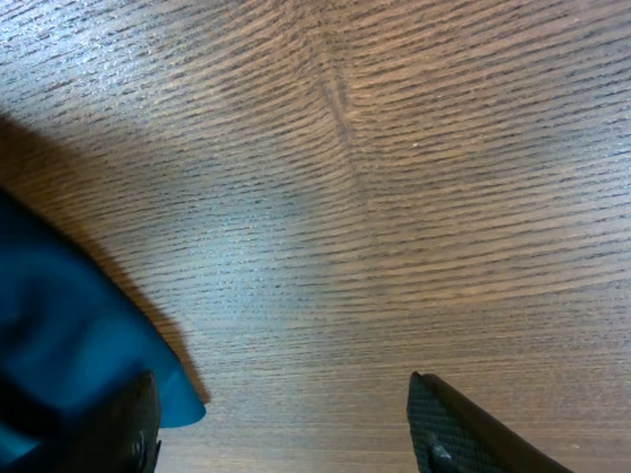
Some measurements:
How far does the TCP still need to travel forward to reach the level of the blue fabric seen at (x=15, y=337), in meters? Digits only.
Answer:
0.056
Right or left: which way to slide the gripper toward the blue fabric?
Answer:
left
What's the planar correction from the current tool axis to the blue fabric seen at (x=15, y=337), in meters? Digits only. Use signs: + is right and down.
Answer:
-0.105, 0.030
